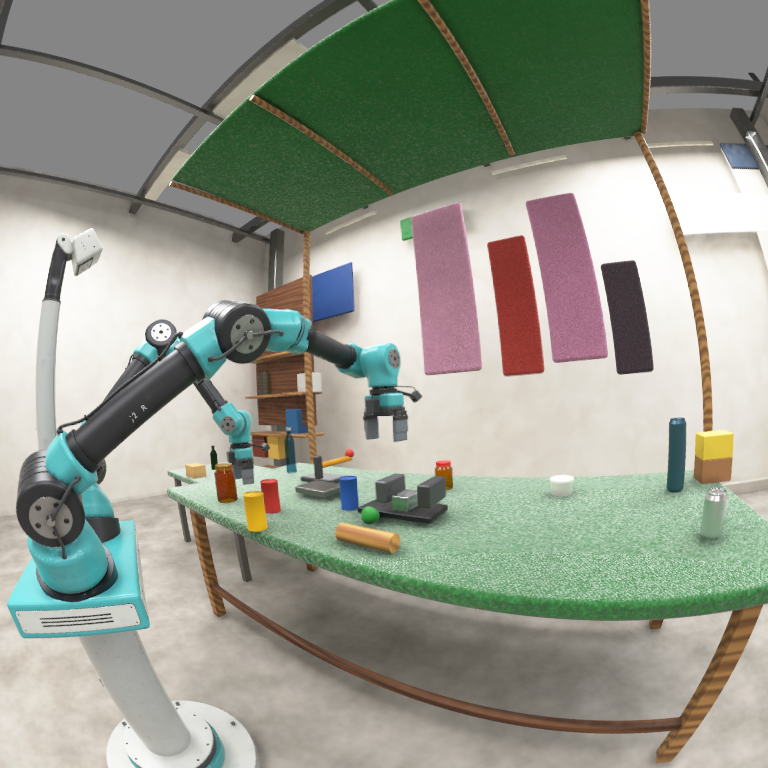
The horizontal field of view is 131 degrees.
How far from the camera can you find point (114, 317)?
332.1 cm

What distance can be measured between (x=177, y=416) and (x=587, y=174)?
19.566 ft

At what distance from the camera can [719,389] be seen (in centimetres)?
203.9

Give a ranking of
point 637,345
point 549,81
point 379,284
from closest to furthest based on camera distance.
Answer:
1. point 549,81
2. point 637,345
3. point 379,284

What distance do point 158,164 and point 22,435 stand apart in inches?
139.23

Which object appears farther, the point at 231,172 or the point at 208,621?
the point at 231,172

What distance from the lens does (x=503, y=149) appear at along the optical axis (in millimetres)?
1621

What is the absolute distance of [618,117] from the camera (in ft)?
3.693

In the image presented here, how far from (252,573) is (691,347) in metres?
4.158

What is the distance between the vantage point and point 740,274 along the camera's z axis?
1.822 m

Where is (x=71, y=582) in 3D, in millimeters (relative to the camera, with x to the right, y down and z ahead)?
(-523, 332, 313)

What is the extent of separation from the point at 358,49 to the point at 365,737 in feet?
8.612

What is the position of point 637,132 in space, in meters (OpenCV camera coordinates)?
(1.497, -1.485, 1.170)

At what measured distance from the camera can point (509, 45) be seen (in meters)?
0.845

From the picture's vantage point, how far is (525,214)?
312.1 centimetres

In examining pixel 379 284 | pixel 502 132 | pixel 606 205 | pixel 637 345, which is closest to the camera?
pixel 502 132

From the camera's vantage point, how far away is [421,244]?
232.4 centimetres

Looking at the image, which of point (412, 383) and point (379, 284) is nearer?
point (412, 383)

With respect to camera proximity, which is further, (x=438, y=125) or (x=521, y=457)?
(x=521, y=457)

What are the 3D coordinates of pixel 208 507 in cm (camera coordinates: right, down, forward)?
(-70.7, 49.7, 116.2)

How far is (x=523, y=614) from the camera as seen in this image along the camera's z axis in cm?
50.5

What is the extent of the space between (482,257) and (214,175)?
279.0 cm

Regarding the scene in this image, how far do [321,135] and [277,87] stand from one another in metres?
0.434
